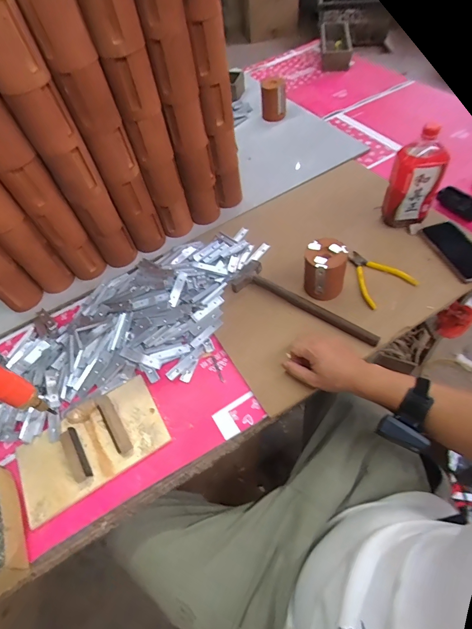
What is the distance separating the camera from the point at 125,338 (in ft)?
2.18

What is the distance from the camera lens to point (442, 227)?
72.6 centimetres

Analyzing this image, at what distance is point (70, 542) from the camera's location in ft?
1.69

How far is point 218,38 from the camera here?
577 millimetres

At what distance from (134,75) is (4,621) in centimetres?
140.0

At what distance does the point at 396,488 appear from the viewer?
21.50 inches

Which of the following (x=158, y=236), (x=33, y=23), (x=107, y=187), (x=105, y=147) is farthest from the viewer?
(x=158, y=236)

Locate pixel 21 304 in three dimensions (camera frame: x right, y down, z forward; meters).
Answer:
(-0.468, -0.021, 0.742)

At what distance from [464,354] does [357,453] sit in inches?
33.81

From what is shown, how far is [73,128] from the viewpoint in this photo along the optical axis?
56.4 centimetres

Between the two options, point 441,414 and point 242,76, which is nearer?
point 441,414

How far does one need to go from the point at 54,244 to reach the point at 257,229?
19.92 inches

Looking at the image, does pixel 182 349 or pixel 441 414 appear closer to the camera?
pixel 441 414

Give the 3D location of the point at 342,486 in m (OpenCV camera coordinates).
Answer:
(0.173, 0.282, 0.555)

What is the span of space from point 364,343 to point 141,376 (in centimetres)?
41.8

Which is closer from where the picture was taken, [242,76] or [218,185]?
[218,185]

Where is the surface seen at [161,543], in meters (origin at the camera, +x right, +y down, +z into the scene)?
(-0.118, 0.362, 0.535)

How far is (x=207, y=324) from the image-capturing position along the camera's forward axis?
688 mm

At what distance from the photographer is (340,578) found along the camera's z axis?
39.8 centimetres

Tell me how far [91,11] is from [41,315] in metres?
0.55

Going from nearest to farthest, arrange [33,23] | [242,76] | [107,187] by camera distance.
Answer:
[33,23] < [107,187] < [242,76]

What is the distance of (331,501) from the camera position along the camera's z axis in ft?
1.76

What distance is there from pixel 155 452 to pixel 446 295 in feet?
1.97
